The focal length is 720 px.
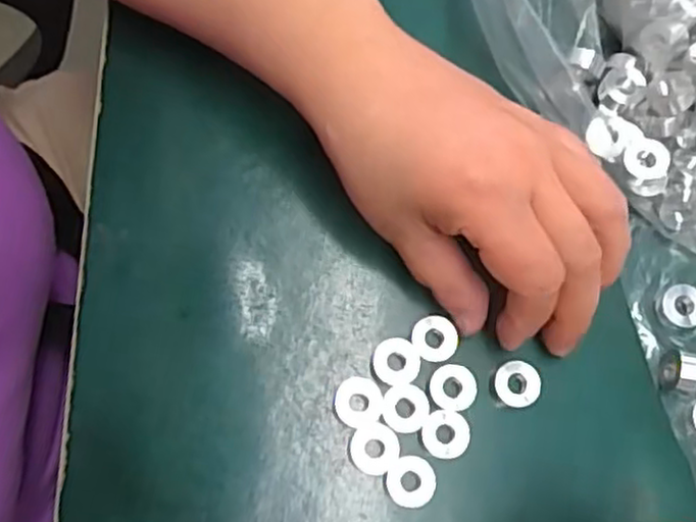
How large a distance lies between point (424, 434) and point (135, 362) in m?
0.115

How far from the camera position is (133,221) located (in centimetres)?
29.3

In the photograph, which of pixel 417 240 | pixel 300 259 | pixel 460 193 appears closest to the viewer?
pixel 460 193

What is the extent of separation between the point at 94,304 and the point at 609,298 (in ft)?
0.684

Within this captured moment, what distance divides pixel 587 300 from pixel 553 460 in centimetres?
6.8

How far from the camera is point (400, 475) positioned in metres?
0.270

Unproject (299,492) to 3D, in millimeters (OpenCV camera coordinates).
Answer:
(-18, 88, 273)

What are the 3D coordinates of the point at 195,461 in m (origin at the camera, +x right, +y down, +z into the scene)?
(-0.057, 0.075, 0.272)

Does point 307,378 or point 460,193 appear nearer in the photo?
point 460,193

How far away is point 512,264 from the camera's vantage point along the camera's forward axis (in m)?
0.245

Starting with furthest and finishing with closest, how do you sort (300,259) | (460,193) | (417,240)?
(300,259)
(417,240)
(460,193)

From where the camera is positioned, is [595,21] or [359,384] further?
[595,21]

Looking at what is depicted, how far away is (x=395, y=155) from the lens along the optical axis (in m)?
0.248

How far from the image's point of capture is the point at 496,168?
0.790ft

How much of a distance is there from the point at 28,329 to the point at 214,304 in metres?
0.082

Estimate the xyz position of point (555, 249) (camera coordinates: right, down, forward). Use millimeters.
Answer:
(71, -4, 248)

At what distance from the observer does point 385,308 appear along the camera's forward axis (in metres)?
0.293

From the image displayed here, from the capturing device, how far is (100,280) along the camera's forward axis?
0.288 meters

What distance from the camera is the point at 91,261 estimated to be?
29.0 centimetres

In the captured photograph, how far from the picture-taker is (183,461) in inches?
10.69

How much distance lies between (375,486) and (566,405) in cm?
8.3

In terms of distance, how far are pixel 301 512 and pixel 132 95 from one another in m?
0.186
